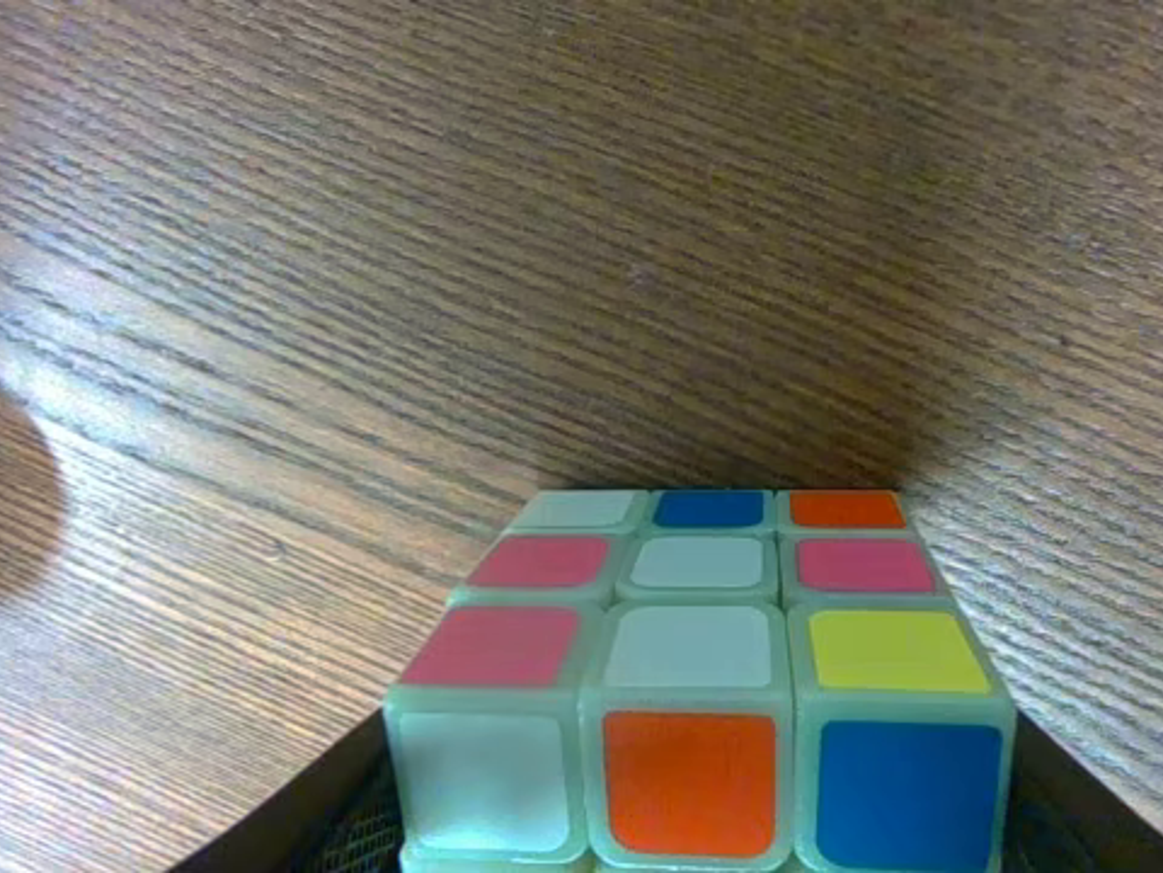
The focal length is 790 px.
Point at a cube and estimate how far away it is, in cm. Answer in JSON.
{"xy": [686, 689], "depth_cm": 7.1}
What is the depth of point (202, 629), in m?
0.143
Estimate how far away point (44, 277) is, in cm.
13.1
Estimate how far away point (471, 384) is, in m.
0.125
